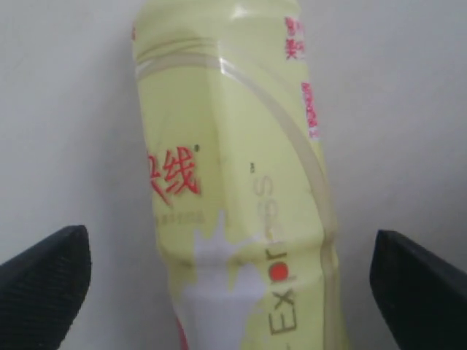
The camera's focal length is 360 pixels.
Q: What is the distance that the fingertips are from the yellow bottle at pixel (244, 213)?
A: 1.0 in
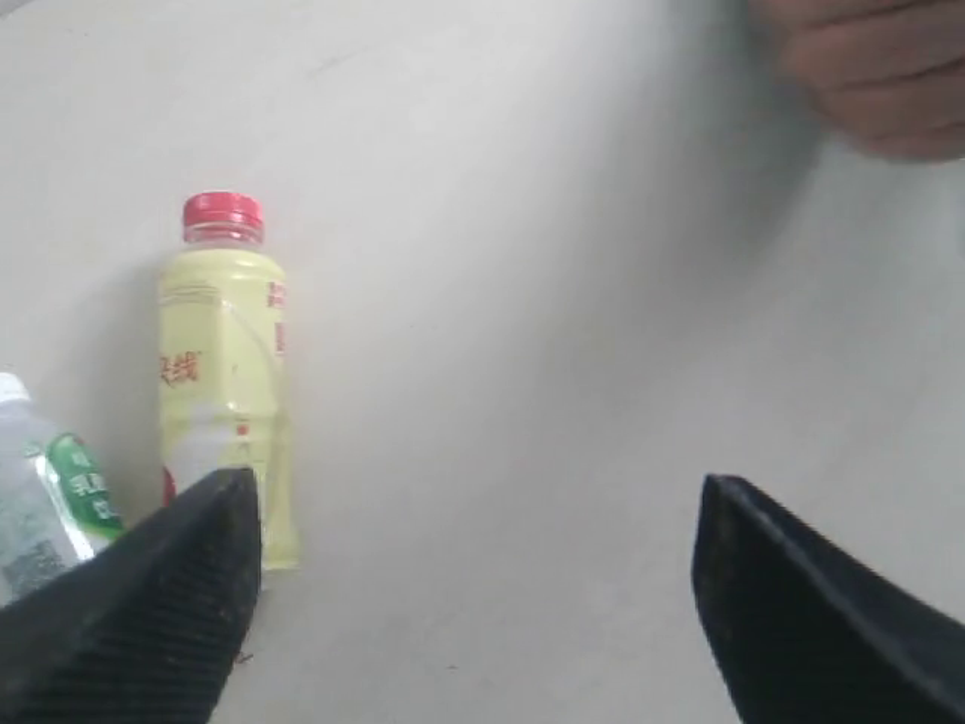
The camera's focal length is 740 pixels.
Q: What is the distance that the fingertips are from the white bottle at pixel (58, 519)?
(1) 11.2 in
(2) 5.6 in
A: (1) 11.2 in
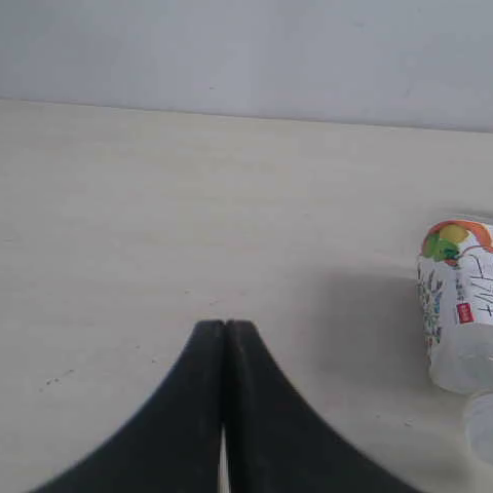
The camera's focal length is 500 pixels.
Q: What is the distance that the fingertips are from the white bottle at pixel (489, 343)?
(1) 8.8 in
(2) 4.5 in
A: (1) 8.8 in
